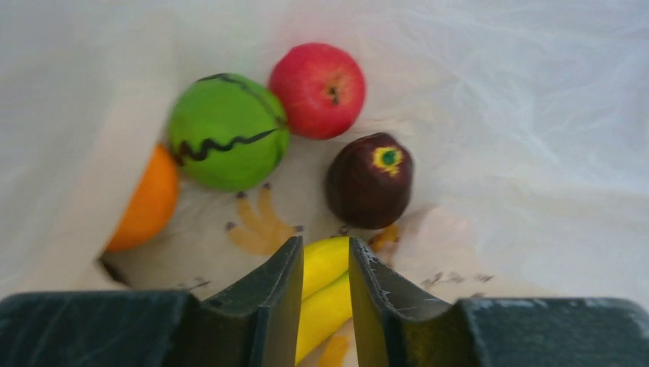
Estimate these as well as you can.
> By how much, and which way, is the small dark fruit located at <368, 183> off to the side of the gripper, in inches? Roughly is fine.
Right 1 inch.
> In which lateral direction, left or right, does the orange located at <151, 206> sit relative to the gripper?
Left.
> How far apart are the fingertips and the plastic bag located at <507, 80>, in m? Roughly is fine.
0.41 metres.
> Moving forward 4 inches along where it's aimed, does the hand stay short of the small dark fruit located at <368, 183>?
No.
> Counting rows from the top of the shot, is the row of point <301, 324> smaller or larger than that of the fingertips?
The row number is larger for point <301, 324>.
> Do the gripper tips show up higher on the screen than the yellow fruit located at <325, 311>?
Yes.
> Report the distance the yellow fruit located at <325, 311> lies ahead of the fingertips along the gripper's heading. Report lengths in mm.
11 millimetres.
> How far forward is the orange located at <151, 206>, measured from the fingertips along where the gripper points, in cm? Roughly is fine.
4 centimetres.
